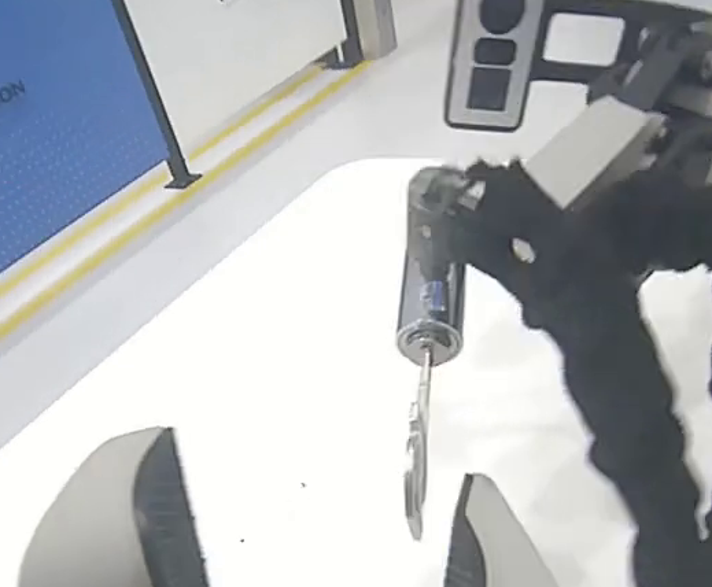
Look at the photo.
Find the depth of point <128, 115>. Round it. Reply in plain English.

Depth: 2.9 m.

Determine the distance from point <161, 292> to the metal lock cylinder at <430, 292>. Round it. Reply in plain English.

Straight line: 2.2 m.

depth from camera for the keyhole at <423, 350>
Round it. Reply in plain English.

Approximately 0.2 m.

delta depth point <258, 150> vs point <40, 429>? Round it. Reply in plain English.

Around 2.7 m deeper.

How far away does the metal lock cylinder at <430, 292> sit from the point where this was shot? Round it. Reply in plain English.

Close to 0.2 m.

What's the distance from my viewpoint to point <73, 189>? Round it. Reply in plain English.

Approximately 2.8 m.

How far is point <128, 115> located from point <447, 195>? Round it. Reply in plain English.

About 3.0 m, straight-line.

